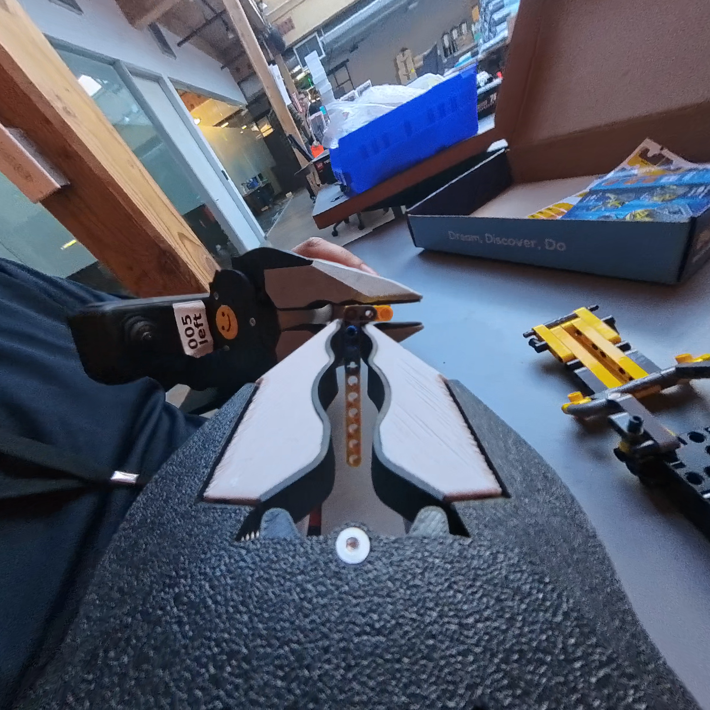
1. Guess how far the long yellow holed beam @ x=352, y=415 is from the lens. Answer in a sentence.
Seen from the camera, the long yellow holed beam @ x=352, y=415 lies at a depth of 15.1 centimeters.
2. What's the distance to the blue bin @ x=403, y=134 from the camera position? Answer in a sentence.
The depth at the blue bin @ x=403, y=134 is 57.3 centimeters.
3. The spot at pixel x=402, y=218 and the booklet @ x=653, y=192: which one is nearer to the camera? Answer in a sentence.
From the camera's viewpoint, the closer of the spot at pixel x=402, y=218 and the booklet @ x=653, y=192 is the booklet @ x=653, y=192.
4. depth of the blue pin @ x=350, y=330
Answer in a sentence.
The blue pin @ x=350, y=330 is at a depth of 14.1 centimeters.
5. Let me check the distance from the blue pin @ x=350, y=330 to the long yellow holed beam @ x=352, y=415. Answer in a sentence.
The actual distance between the blue pin @ x=350, y=330 and the long yellow holed beam @ x=352, y=415 is close to 4.3 centimeters.
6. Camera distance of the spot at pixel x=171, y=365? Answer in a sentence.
The depth of the spot at pixel x=171, y=365 is 19.0 centimeters.
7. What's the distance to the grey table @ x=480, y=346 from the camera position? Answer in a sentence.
The distance between the camera and the grey table @ x=480, y=346 comes out to 28.0 centimeters.
